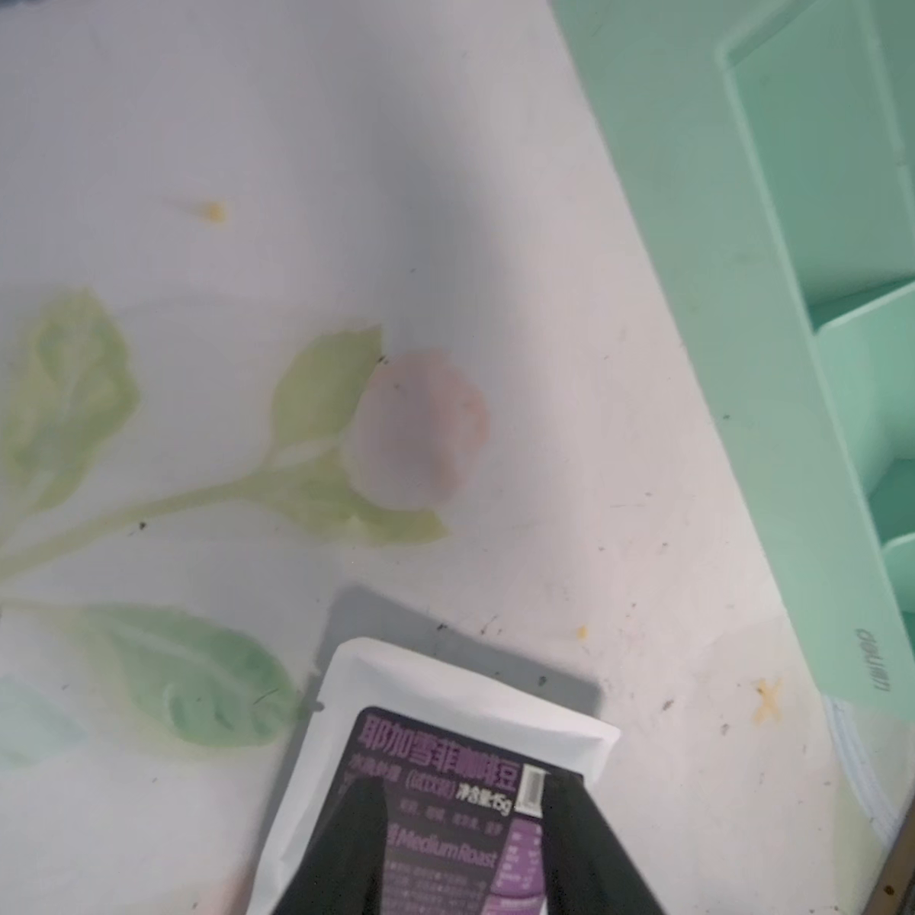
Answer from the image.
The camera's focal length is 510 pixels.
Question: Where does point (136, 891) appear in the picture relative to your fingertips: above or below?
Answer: below

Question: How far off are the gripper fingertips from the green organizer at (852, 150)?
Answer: about 0.189 m

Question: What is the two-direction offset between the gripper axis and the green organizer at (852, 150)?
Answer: right 0.113 m / up 0.103 m

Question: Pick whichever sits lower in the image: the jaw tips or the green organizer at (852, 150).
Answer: the jaw tips

